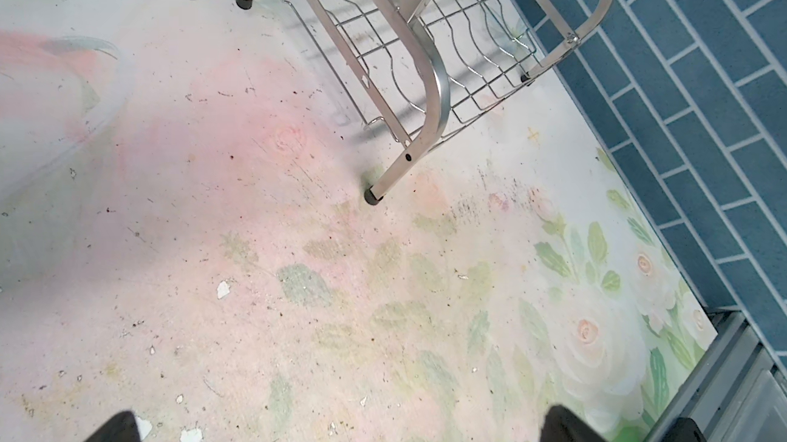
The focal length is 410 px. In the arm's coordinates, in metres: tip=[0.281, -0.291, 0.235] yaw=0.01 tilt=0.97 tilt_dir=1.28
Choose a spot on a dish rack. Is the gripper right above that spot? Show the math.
Dish rack: at (432, 49)
Spot straight below the gripper: (211, 399)
Gap right in the image ~ 0.093 m
Gap up in the image ~ 0.192 m
Image right, in the arm's axes = (cos(yaw), sin(yaw)) = (cos(0.01), sin(0.01)) = (1.000, 0.010)
Image up, in the arm's axes = (-sin(yaw), cos(yaw)) = (-0.010, 1.000)
Move = gap right * image right + gap up * image up = 0.093 * (1.000, 0.010) + 0.192 * (-0.010, 1.000) = (0.091, 0.193) m
Goal = tip + move = (0.281, -0.291) + (0.091, 0.193) = (0.372, -0.098) m
Length of the move = sqrt(0.091**2 + 0.193**2) = 0.213 m
Lined up (within 0.02 m)? 0.213 >= 0.02, so no
